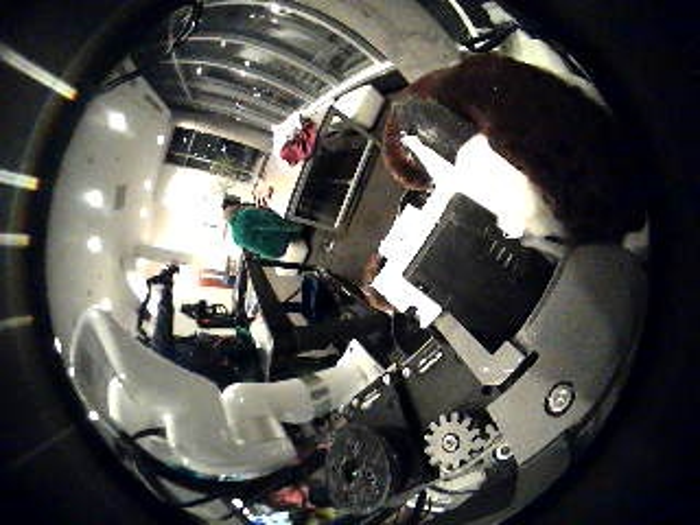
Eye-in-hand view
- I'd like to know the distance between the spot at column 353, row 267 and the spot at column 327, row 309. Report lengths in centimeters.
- 41.3 cm
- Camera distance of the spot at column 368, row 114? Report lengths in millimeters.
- 1312 mm
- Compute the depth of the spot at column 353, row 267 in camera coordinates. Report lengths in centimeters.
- 137.7 cm
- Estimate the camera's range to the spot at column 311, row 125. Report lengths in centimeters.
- 105.8 cm
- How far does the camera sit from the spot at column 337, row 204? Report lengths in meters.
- 1.727 m
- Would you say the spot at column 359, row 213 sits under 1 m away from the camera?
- No
